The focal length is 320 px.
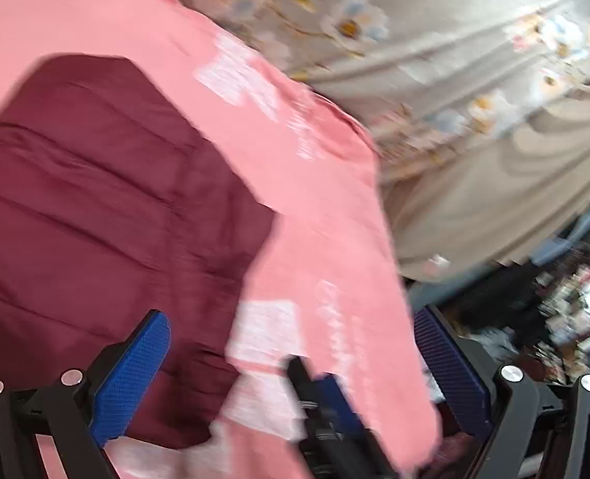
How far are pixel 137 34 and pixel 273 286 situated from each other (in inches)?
19.16

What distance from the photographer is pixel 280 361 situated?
13.32 inches

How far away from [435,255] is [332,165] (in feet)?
2.024

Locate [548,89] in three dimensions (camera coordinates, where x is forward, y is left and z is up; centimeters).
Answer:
(64.0, -76.6, 42.7)

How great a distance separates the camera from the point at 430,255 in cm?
112.9

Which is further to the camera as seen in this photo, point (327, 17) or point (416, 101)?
point (416, 101)

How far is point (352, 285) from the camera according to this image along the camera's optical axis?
542 mm

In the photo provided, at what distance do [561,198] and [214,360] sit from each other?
48.20 inches

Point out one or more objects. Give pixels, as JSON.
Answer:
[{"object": "pink blanket", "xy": [32, 17]}]

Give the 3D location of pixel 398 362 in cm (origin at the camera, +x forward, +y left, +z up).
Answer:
(52.8, -18.7, -22.5)

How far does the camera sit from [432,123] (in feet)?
2.741

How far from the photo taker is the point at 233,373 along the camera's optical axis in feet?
0.676

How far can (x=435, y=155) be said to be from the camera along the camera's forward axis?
34.60 inches

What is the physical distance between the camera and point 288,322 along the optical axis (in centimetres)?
38.1

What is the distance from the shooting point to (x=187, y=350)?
0.196 m

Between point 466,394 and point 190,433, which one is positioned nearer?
point 466,394

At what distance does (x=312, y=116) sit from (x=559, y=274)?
2582mm

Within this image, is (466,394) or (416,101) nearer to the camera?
(466,394)
